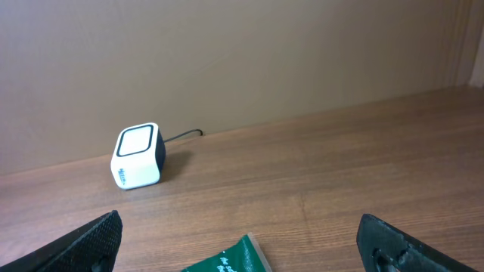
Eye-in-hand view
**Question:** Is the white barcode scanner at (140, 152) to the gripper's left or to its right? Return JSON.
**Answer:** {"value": "left"}

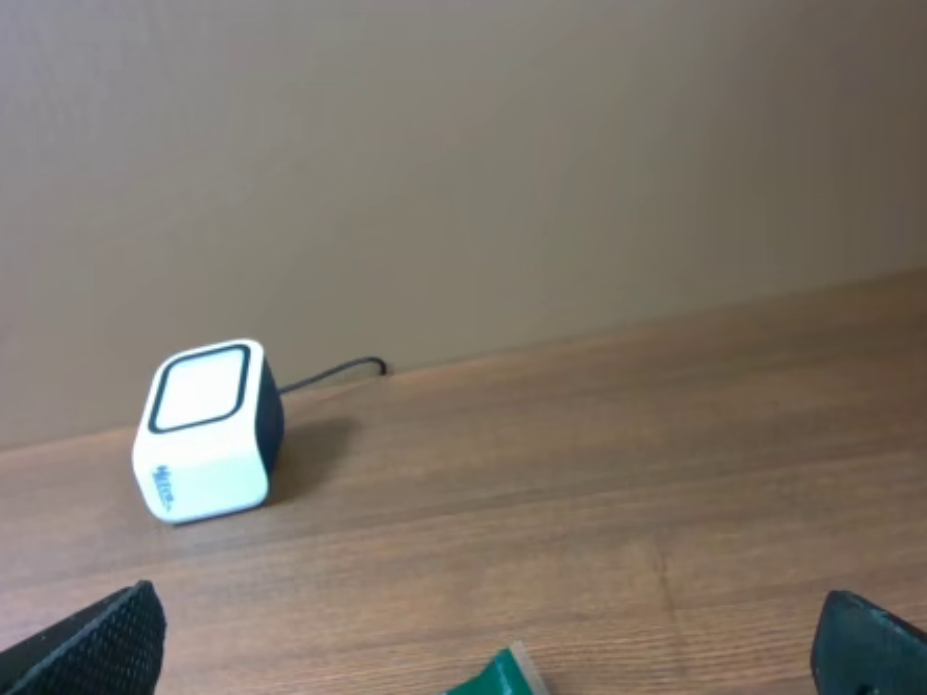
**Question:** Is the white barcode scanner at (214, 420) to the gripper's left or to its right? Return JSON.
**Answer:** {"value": "left"}

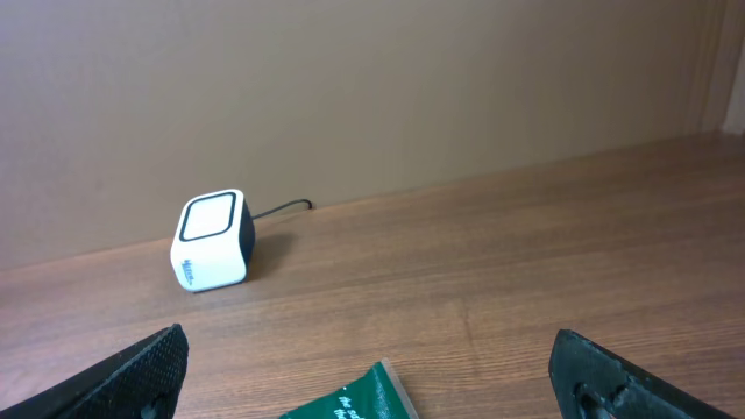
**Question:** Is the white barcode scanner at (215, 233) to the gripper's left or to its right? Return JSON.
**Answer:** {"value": "left"}

